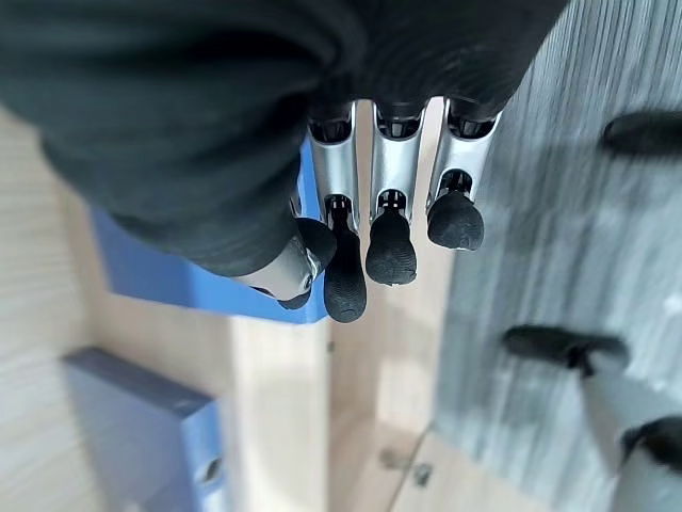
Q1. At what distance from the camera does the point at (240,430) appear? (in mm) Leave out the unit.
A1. 362

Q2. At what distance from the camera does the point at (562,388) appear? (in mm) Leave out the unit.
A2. 613

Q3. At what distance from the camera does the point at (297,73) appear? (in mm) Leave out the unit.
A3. 46

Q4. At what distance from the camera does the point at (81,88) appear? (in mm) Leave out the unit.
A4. 35

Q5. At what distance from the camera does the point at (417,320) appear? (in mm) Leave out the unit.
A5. 649

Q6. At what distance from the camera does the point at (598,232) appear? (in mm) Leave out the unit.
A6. 526

